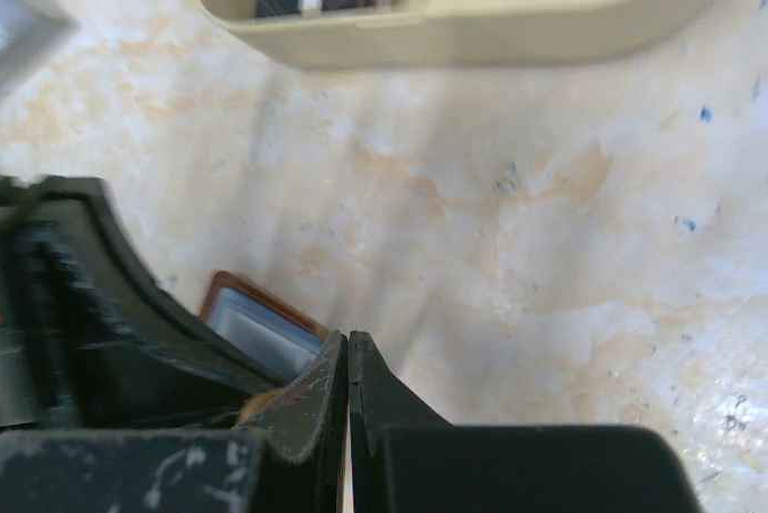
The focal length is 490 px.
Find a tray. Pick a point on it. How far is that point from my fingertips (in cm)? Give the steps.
Where the fingertips would meet: at (351, 339), depth ≈ 14.9 cm
Tray: at (472, 39), depth ≈ 15.8 cm
Ahead = object depth - fingertip depth = 15.8 - 14.9 = 0.9 cm
Right of the fingertips ≈ 3.9 cm
Down from the fingertips ≈ -9.7 cm
Straight-line distance = sqrt(ahead^2 + right^2 + down^2) = sqrt(0.9^2 + 3.9^2 + (-9.7)^2) = 10.5 cm
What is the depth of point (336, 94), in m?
0.209
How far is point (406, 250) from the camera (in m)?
0.193
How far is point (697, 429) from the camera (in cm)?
14.8
